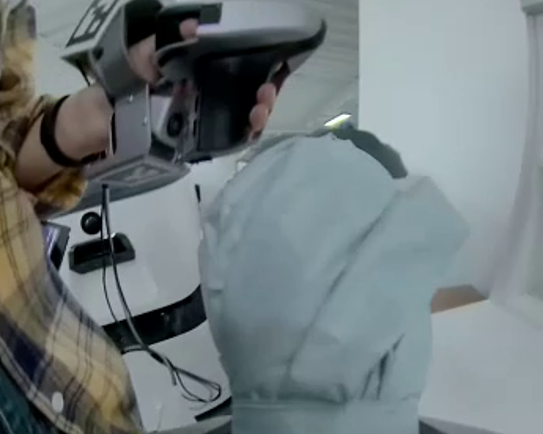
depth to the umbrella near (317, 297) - 0.068 m
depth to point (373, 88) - 1.176 m
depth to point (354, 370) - 0.055 m
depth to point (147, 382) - 0.531 m
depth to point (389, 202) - 0.081 m
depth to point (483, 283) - 0.488 m
